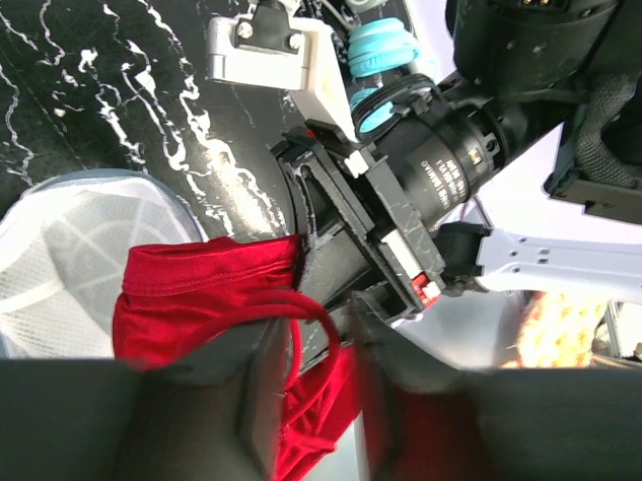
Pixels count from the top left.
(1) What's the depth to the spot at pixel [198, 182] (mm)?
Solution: About 399 millimeters
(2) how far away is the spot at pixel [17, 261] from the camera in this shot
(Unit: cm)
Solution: About 26.5 centimeters
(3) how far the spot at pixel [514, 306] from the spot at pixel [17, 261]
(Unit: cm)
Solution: About 83.0 centimeters
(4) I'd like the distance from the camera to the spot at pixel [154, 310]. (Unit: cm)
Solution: About 15.4 centimeters
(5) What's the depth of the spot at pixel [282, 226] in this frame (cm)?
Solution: About 46.3 centimeters
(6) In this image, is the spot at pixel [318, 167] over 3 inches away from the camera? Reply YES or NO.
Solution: YES
